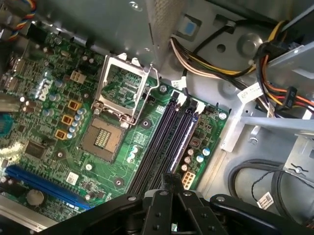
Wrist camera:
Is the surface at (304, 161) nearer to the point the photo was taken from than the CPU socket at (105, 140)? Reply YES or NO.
YES

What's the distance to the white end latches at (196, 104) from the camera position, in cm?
19.8

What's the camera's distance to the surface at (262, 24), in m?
0.214

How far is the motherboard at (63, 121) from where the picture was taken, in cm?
21.5

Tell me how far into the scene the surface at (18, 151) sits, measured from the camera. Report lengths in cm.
22.6

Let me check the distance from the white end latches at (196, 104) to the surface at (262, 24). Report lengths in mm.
120

